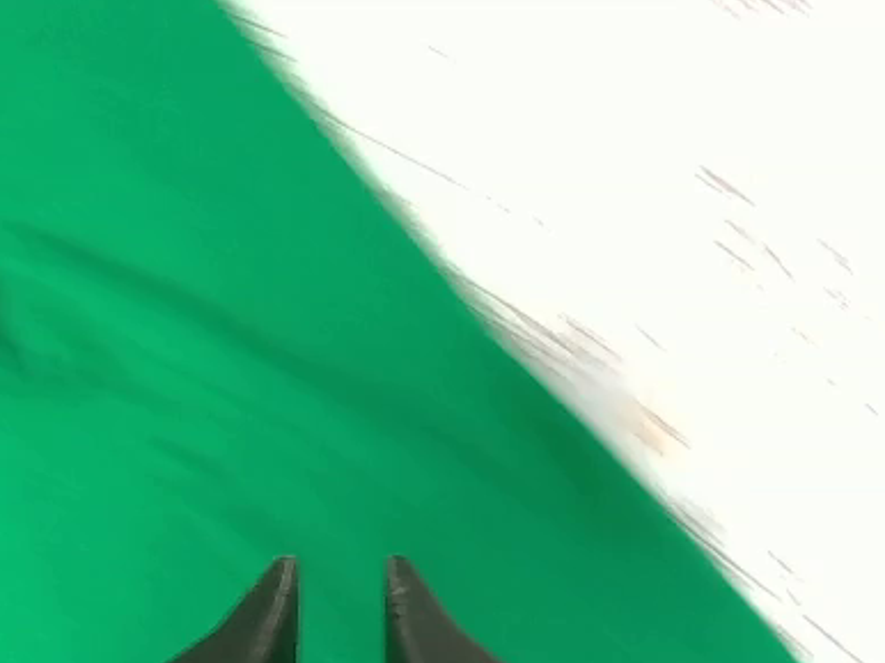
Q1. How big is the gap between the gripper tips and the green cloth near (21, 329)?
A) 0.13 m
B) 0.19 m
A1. B) 0.19 m

